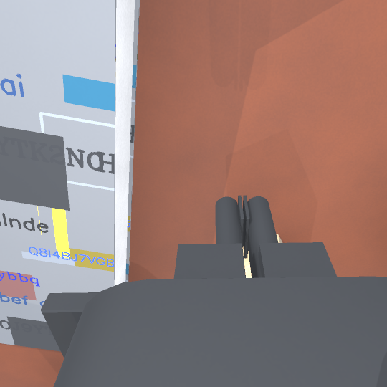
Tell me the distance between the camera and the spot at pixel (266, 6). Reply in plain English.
Maybe 11.3 cm.
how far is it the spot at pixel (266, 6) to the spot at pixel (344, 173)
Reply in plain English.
Just about 7.7 cm.
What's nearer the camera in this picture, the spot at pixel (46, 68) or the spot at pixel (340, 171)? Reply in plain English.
That's the spot at pixel (46, 68).
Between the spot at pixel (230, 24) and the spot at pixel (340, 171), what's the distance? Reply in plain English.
It comes to 7.8 cm.
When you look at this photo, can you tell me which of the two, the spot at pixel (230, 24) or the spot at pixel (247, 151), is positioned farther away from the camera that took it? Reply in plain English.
The spot at pixel (247, 151) is the more distant one.
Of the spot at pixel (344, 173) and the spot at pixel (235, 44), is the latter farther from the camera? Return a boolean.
False
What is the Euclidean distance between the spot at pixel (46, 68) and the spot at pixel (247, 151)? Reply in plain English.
8.2 cm or so.
